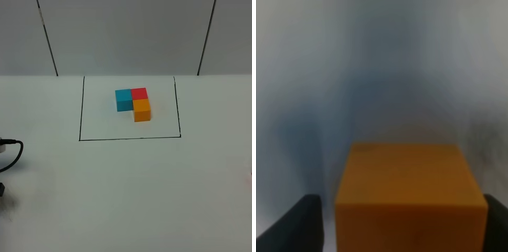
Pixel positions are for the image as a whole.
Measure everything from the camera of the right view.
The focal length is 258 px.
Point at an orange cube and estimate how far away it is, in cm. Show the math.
Pixel: (409, 199)
Edges: (336, 197), (483, 197)
Size in the image = 483 − 336 = 147 px
True size ≈ 4.5 cm
Distance = focal length × true size ÷ size in the image = 258 × 4.5 ÷ 147 = 7.9 cm
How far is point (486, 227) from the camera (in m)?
0.086
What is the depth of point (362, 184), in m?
0.084
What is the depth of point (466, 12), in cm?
9.0
